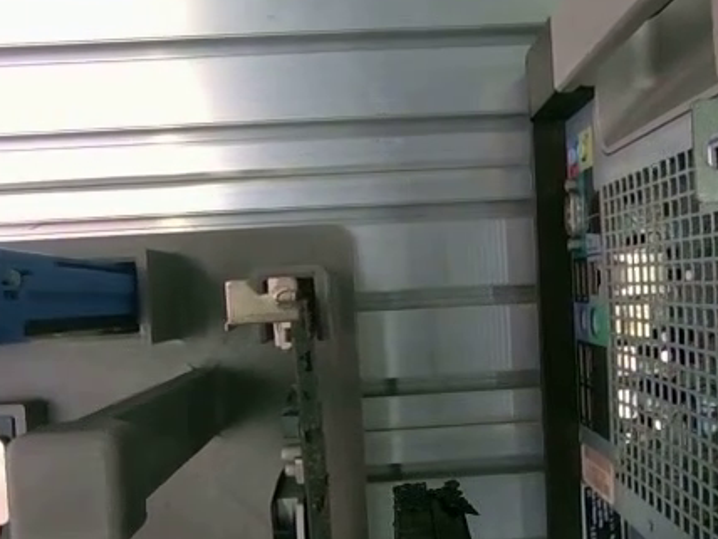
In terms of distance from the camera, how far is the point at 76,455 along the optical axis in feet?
0.52

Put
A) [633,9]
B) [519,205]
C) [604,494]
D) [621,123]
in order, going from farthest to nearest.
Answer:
1. [519,205]
2. [604,494]
3. [621,123]
4. [633,9]

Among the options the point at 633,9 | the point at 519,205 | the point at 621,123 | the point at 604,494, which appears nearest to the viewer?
the point at 633,9

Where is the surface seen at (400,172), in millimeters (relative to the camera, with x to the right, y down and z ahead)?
(19, -44, 306)

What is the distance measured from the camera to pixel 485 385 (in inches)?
11.88

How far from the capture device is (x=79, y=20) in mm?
313

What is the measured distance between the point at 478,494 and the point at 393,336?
0.08 metres

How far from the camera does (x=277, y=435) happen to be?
0.984ft

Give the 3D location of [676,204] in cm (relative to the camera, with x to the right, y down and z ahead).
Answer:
(9.2, -1.9, 18.6)

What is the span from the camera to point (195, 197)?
0.31m

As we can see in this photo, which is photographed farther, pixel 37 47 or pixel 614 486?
pixel 37 47

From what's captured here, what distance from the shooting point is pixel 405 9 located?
0.31 metres

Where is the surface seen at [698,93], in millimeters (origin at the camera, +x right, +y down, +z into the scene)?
(85, -44, 162)

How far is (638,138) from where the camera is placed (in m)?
0.21

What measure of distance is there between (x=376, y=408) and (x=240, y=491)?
72 mm

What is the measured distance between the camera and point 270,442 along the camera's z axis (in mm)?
300

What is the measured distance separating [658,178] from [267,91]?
0.596 ft

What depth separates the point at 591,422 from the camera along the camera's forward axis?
26.7 centimetres

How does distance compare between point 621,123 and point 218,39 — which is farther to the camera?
point 218,39

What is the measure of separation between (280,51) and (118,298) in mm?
136

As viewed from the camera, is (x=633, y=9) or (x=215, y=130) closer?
(x=633, y=9)

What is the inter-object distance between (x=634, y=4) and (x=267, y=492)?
242 millimetres

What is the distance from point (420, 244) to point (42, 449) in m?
0.19
